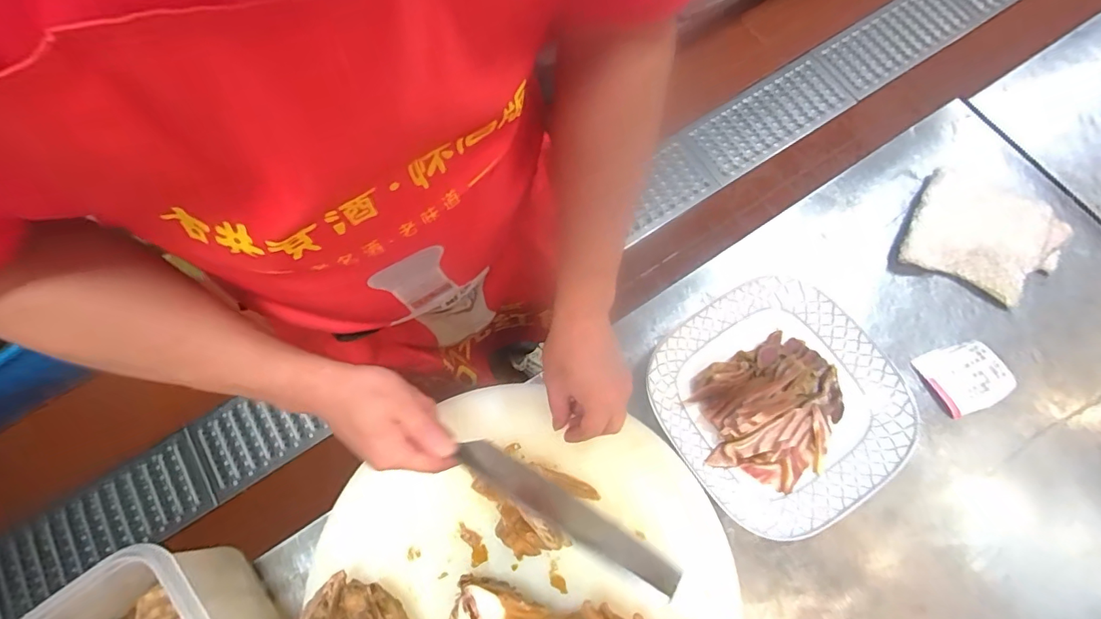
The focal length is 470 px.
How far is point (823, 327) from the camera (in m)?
0.498
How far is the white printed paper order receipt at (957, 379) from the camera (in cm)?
54.4
